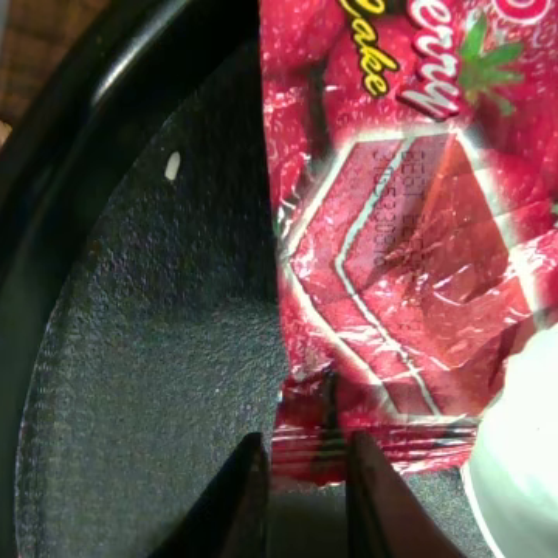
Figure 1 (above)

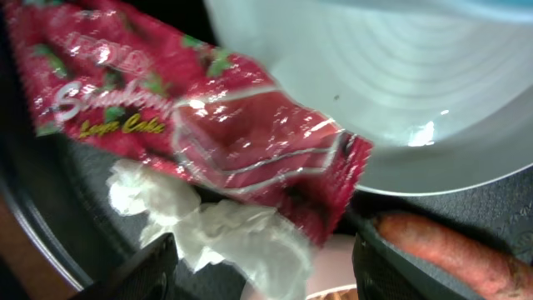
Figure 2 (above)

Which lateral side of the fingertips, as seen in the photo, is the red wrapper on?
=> Left
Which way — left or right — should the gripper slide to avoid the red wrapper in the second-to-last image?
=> Left
